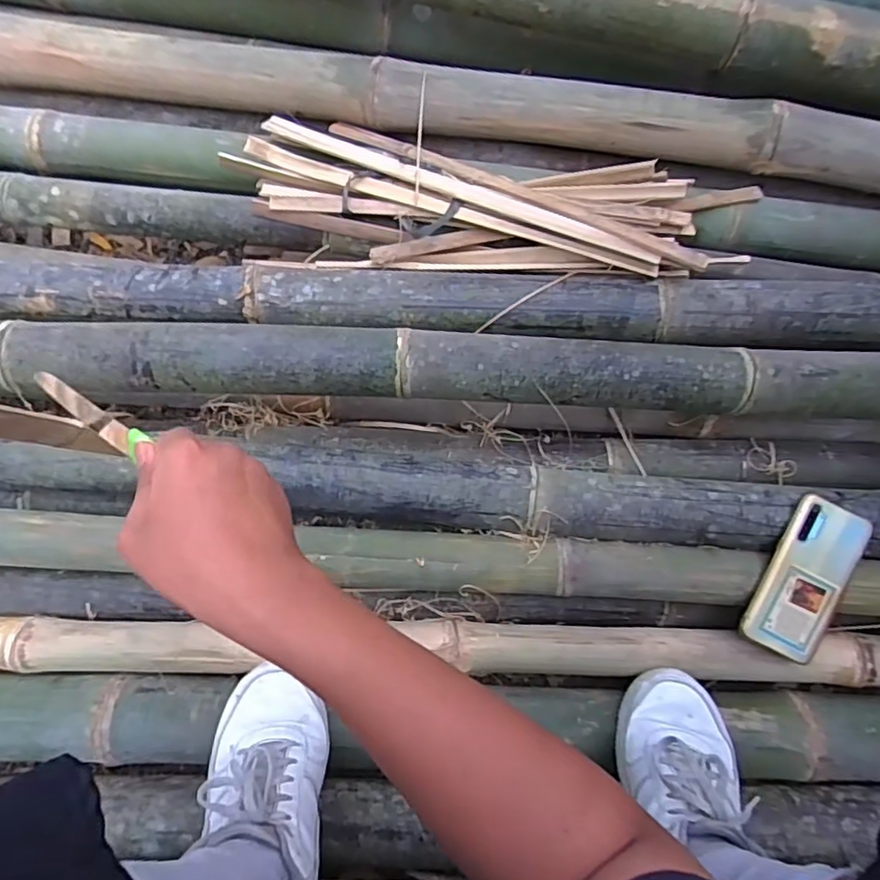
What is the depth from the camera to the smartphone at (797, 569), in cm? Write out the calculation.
Edge pixels: (840, 506), (771, 649)
Real span parallel to the image plane ~ 15.7 cm
Span in the image = sqrt((840 - 771)**2 + (649 - 506)**2) = 159 px
Focal length ~ 610 px
Distance = focal length * real span / span in the image = 610 * 15.7 / 159 = 60.2 cm
